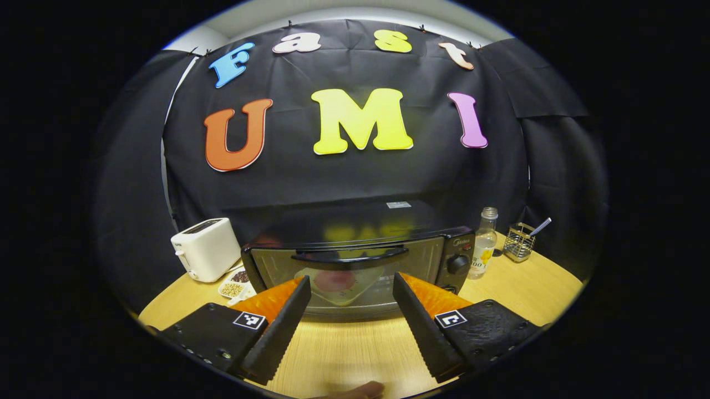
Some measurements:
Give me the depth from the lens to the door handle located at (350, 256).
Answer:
About 7.2 in
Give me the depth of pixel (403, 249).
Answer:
About 7.6 in
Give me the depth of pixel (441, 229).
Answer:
About 8.4 in
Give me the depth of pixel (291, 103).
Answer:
About 19.8 in
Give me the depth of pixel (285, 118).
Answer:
About 20.0 in
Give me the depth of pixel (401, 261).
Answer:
About 8.1 in
